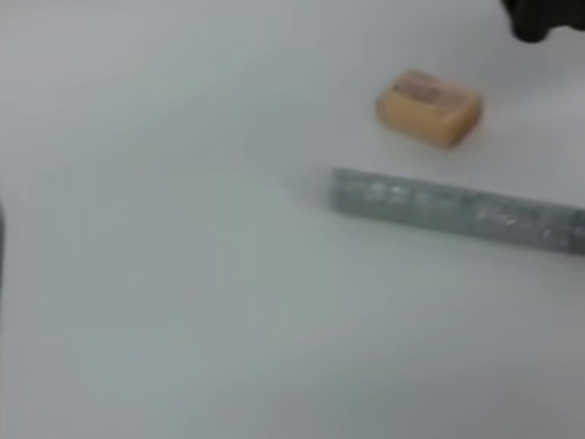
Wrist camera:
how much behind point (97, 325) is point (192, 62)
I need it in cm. 10.1
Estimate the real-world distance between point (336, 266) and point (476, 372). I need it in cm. 6.2
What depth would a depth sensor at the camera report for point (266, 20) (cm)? 47.0
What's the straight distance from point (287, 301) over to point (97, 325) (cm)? 6.2
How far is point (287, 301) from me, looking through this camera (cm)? 35.1
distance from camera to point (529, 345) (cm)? 32.6
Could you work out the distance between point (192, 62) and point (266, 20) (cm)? 3.9
